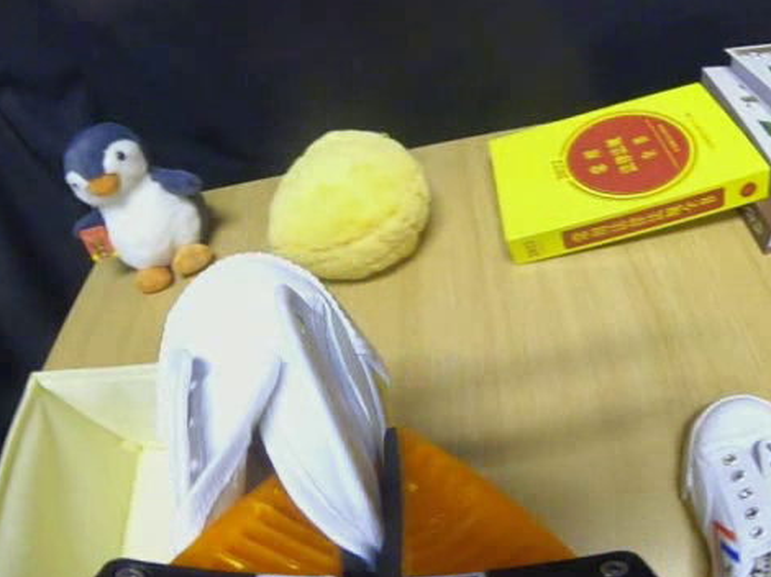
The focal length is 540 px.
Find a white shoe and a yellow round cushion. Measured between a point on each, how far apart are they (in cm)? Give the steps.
White shoe: pixel (742, 472), depth ≈ 24.0 cm
Yellow round cushion: pixel (348, 210), depth ≈ 48.4 cm
Offset in the image plane ≈ 31.8 cm
Depth offset = 48.4 - 24.0 = 24.4 cm
Distance = √(offset in the image plane² + depth offset²) = √(31.8² + 24.4²) = 40.1 cm
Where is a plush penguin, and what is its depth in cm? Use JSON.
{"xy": [145, 197], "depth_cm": 57.5}
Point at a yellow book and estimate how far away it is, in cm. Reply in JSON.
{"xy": [611, 172], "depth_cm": 48.4}
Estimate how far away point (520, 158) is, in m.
0.561
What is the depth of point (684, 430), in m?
0.321
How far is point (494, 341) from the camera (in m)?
0.441
